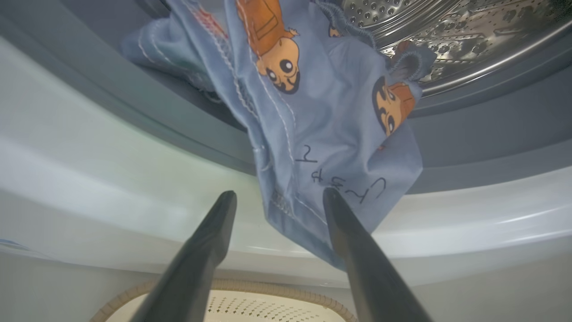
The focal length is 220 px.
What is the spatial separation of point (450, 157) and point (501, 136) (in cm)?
3.0

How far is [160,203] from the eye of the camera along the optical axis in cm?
14.3

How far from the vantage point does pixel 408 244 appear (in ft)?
0.58

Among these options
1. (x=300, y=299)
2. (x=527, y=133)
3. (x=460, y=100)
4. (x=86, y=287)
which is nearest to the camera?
(x=527, y=133)

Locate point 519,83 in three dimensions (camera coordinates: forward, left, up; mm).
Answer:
(127, -145, 44)

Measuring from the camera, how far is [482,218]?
0.17 m

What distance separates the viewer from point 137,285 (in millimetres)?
208

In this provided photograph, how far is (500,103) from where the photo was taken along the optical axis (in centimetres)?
13.0

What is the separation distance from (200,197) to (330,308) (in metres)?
0.21

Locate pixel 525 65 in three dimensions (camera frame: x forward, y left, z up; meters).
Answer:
(0.128, -0.152, 0.055)

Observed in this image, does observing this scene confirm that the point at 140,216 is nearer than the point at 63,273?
Yes

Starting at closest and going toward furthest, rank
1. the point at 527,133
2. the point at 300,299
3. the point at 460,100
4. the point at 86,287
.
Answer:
the point at 527,133 < the point at 460,100 < the point at 86,287 < the point at 300,299

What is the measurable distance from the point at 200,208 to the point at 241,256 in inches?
3.82

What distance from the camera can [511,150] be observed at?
0.12m

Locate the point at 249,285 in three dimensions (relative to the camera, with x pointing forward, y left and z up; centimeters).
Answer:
(24.4, 3.9, -14.8)

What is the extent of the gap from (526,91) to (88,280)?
0.38m

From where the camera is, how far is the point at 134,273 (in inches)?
8.53

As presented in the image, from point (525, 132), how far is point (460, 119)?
0.109ft

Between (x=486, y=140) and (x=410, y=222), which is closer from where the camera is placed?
(x=486, y=140)

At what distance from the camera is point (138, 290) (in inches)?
7.72

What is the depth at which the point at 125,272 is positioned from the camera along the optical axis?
215mm
